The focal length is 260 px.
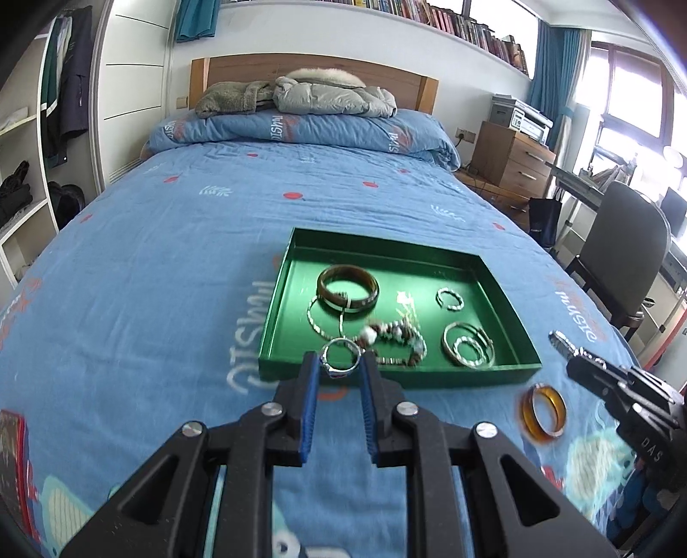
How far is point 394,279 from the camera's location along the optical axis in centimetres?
35.1

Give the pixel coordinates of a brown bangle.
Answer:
(348, 288)

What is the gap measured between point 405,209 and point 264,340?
1.562 feet

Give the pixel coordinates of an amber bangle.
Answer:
(543, 412)

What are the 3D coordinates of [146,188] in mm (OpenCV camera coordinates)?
(-517, -269, 525)

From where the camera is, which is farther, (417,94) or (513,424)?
(417,94)

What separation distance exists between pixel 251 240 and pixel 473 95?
1.940 metres

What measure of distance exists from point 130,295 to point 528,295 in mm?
622

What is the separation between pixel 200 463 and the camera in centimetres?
5.1

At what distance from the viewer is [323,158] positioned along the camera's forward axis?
2.741 ft

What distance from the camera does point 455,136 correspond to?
5.067 feet

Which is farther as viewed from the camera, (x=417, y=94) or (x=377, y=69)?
(x=417, y=94)

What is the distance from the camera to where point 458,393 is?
227mm

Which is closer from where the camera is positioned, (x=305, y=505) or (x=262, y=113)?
(x=305, y=505)

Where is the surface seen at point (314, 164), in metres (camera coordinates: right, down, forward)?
(-0.081, -0.395, 0.765)

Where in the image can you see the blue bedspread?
(172, 266)

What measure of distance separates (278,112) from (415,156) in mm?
692

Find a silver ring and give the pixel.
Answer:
[341,356]

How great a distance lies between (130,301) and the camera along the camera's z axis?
9.85 inches

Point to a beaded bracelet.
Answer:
(393,335)

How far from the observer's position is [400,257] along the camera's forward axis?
38.7 cm

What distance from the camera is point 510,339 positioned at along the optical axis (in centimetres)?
28.5
